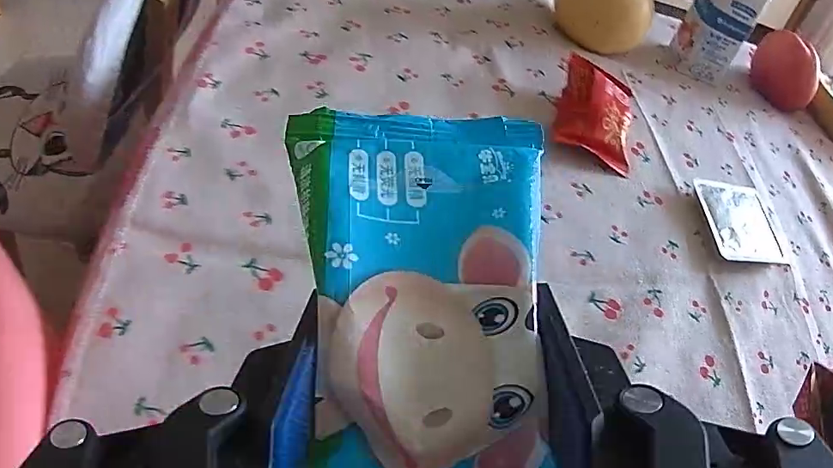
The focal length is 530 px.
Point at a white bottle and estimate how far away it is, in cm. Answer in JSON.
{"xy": [722, 15], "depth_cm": 37.5}
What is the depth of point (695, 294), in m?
0.254
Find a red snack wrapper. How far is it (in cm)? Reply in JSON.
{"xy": [593, 116], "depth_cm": 31.1}
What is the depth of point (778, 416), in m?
0.208
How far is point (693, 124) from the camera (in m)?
0.366
